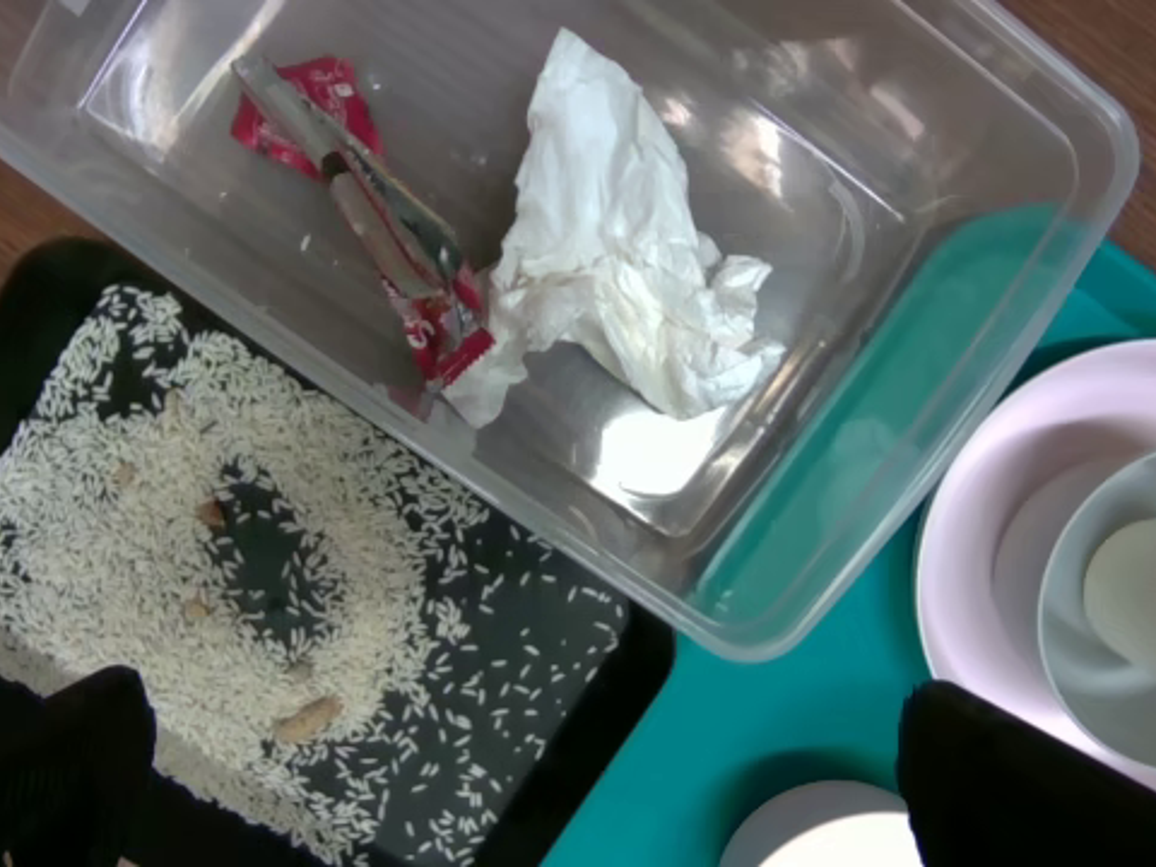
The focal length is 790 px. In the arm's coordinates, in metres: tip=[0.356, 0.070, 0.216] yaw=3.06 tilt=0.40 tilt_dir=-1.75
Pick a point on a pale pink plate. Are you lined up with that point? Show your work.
Pale pink plate: at (1145, 396)
Going straight down, the gripper lands at: (509, 533)
Gap right in the picture ≈ 0.255 m
Gap up in the picture ≈ 0.040 m
Picture right, in the arm's axes = (cos(yaw), sin(yaw)) = (cos(3.06), sin(3.06)) = (-0.997, 0.082)
Picture up, in the arm's axes = (-sin(yaw), cos(yaw)) = (-0.082, -0.997)
Move = gap right × picture right + gap up × picture up = 0.255 × (-0.997, 0.082) + 0.040 × (-0.082, -0.997) = (-0.258, -0.019) m
Goal = tip + move = (0.356, 0.070) + (-0.258, -0.019) = (0.098, 0.051) m
Distance to move = √((-0.258)² + (-0.019)²) = 0.259 m
Lined up (within 0.02 m)? 0.259 ≥ 0.02, so no
